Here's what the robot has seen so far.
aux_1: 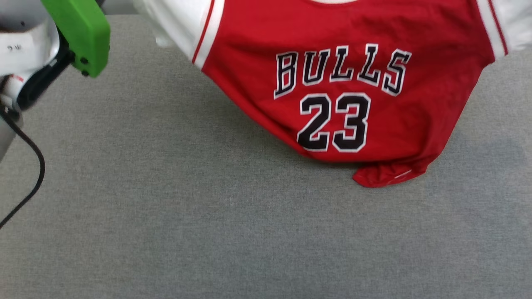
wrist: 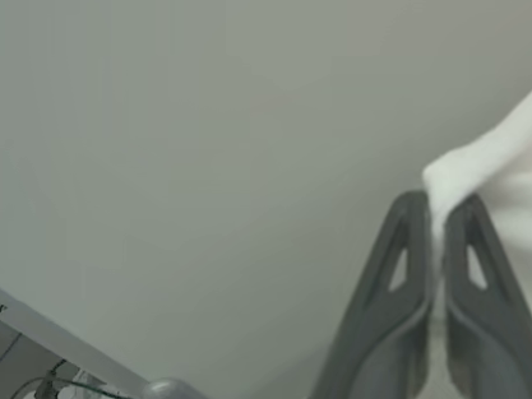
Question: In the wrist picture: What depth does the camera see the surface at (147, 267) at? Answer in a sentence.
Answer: That's 58.4 cm.

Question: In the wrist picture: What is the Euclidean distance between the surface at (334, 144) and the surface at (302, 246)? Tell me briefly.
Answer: Estimated: 11.9 cm.

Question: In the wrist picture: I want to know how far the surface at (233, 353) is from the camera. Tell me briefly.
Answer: 68.7 cm or so.

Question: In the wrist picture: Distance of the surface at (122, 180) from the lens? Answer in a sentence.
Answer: That's 51.9 cm.

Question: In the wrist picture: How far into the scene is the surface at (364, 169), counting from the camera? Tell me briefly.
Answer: Looks like 55.2 cm.

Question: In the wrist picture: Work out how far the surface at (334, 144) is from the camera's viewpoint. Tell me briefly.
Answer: Maybe 52.7 cm.

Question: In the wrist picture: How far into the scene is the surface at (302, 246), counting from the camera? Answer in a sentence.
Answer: It's 60.0 cm away.

